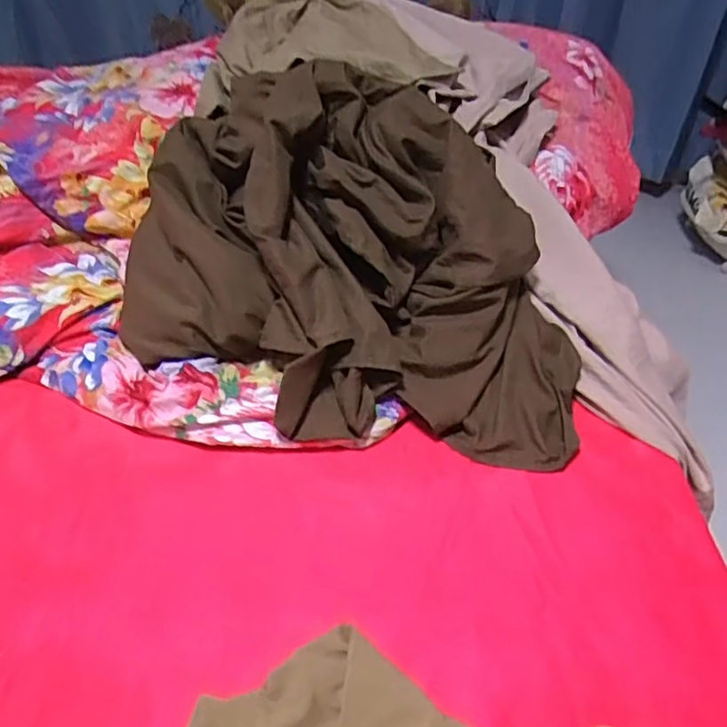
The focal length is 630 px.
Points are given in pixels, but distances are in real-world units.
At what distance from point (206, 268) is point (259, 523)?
0.287 metres

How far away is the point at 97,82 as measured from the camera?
104.6 centimetres

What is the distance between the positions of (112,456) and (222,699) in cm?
28.1

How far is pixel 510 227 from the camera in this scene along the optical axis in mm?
701

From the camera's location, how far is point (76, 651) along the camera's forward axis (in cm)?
52.5

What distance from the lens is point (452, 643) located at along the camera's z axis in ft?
1.752

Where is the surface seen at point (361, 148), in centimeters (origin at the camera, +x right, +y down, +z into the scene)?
(-0.3, -24.5, 71.6)

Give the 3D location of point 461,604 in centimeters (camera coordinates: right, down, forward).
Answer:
(8.7, 21.4, 55.7)

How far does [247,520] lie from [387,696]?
8.33 inches

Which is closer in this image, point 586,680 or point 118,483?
point 586,680

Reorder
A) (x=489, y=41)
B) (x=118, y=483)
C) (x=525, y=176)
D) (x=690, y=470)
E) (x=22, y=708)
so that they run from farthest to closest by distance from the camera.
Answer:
(x=489, y=41) → (x=525, y=176) → (x=690, y=470) → (x=118, y=483) → (x=22, y=708)

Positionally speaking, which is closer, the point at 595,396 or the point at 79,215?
the point at 595,396

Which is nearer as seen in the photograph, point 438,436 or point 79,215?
point 438,436

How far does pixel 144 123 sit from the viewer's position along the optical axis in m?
0.869

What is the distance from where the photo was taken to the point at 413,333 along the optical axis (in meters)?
0.712

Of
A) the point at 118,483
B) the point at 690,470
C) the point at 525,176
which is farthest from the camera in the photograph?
the point at 525,176

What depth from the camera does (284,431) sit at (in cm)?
66.0

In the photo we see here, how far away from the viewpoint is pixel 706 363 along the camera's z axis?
1917 mm

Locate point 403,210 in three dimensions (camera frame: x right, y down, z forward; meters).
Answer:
(0.046, -0.174, 0.711)

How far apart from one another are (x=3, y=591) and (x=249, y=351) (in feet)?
1.087

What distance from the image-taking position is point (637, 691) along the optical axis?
0.507 m

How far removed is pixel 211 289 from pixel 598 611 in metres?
0.510

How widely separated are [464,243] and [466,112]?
0.839 ft
